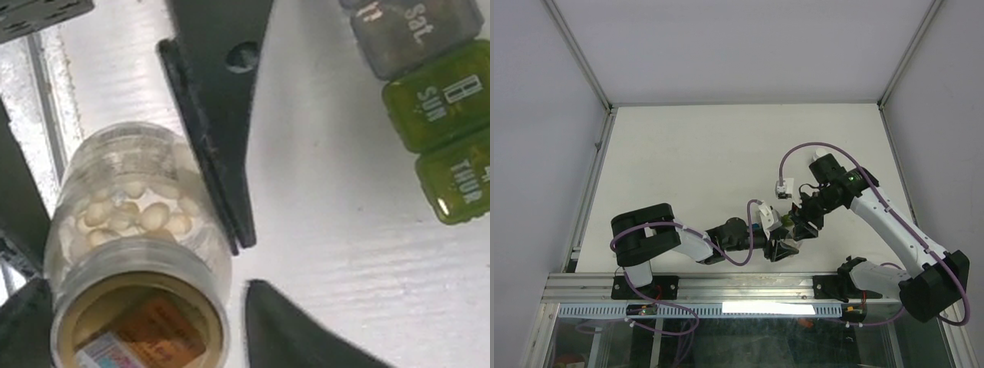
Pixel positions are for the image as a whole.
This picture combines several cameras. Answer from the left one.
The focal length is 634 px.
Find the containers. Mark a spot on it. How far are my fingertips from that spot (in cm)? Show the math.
Where the fingertips would meet: at (150, 291), depth ≈ 14.9 cm
Containers: at (438, 67), depth ≈ 21.9 cm
Forward = object depth - fingertip depth = 21.9 - 14.9 = 7.0 cm
Right of the fingertips ≈ 10.0 cm
Down from the fingertips ≈ -7.0 cm
Total distance = sqrt(forward^2 + right^2 + down^2) = sqrt(7.0^2 + 10.0^2 + (-7.0)^2) = 14.1 cm
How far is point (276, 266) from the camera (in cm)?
28.0
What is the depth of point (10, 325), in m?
0.110
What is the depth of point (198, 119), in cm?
13.9
